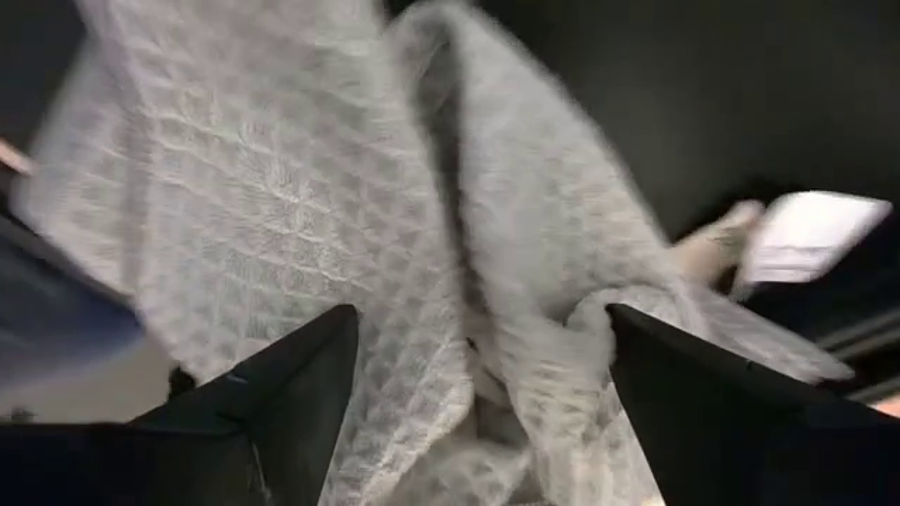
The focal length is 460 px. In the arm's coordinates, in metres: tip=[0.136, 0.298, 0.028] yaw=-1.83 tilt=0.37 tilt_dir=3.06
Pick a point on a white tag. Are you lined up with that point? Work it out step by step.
White tag: at (817, 222)
Going straight down, the gripper lands at: (494, 332)
Offset right in the picture ~ 0.106 m
Offset up in the picture ~ 0.000 m
Picture right, in the arm's axes = (cos(yaw), sin(yaw)) = (cos(-1.83), sin(-1.83)) = (-0.256, -0.967)
Picture up, in the arm's axes = (-sin(yaw), cos(yaw)) = (0.967, -0.256)
Move = offset right * picture right + offset up * picture up = 0.106 * (-0.256, -0.967) + 0.000 * (0.967, -0.256) = (-0.027, -0.103) m
New position = tip + move = (0.136, 0.298) + (-0.027, -0.103) = (0.109, 0.195) m
Distance to move = sqrt((-0.027)**2 + (-0.103)**2) = 0.106 m
Lined up (within 0.02 m)? 0.106 >= 0.02, so no
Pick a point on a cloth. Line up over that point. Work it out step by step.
Cloth: at (307, 156)
Going straight down, the gripper lands at: (494, 332)
Offset right in the picture ~ -0.038 m
Offset up in the picture ~ 0.039 m
Picture right, in the arm's axes = (cos(yaw), sin(yaw)) = (cos(-1.83), sin(-1.83)) = (-0.256, -0.967)
Picture up, in the arm's axes = (-sin(yaw), cos(yaw)) = (0.967, -0.256)
Move = offset right * picture right + offset up * picture up = -0.038 * (-0.256, -0.967) + 0.039 * (0.967, -0.256) = (0.047, 0.027) m
New position = tip + move = (0.136, 0.298) + (0.047, 0.027) = (0.183, 0.325) m
Distance to move = sqrt(0.047**2 + 0.027**2) = 0.054 m
Already lined up (within 0.02 m)? 0.054 >= 0.02, so no
